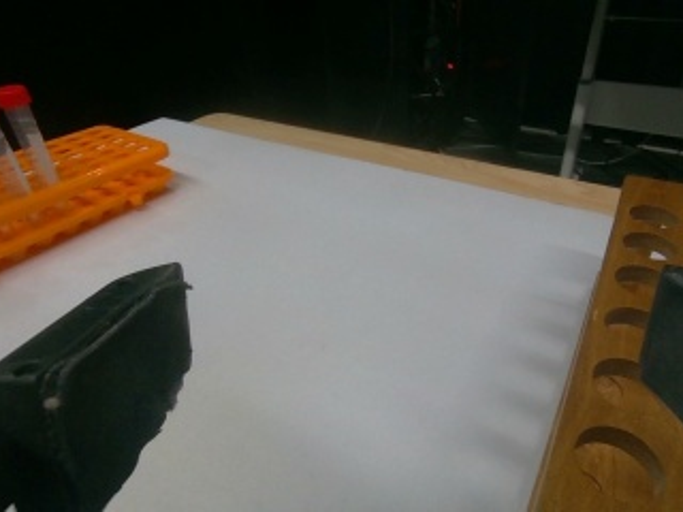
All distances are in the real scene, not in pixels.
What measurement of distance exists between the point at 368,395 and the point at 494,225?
20.1 centimetres

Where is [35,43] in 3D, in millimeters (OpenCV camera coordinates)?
(-633, -440, 988)

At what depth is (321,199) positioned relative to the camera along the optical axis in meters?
0.44

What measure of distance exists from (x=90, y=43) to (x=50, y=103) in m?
0.18

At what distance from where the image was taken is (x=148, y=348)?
7.5 centimetres

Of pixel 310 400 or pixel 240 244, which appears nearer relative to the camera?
pixel 310 400

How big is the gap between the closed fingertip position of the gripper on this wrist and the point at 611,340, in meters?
0.10

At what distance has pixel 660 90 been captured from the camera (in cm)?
137.9

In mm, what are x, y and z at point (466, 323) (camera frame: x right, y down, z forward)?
(80, 43, 294)

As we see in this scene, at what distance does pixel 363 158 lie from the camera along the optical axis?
0.56m

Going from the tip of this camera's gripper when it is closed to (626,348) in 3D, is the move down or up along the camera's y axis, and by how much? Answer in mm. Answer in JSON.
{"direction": "down", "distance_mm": 24}

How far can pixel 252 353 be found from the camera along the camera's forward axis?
11.31 inches

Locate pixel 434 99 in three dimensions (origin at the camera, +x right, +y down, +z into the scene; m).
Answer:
(0.381, -0.640, 1.871)

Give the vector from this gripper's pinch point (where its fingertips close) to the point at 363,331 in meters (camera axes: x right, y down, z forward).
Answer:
(0.000, 0.040, 0.184)

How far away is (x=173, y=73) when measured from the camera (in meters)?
1.35

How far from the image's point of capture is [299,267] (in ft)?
1.17

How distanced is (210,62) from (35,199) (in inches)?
49.15

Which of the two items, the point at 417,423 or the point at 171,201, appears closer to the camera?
the point at 417,423

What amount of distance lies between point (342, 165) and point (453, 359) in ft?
0.95

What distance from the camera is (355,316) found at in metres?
0.31

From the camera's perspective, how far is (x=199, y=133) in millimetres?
616

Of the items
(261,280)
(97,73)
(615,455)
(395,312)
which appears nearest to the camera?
(615,455)

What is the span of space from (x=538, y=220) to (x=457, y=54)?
1.85 metres

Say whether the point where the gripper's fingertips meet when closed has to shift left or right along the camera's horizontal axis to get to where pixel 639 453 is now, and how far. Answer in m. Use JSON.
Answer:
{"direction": "right", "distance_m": 0.071}

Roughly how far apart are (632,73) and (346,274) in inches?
67.27

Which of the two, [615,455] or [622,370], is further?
[622,370]

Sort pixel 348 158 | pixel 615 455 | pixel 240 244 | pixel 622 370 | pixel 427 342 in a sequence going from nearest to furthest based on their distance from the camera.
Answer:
pixel 615 455 < pixel 622 370 < pixel 427 342 < pixel 240 244 < pixel 348 158
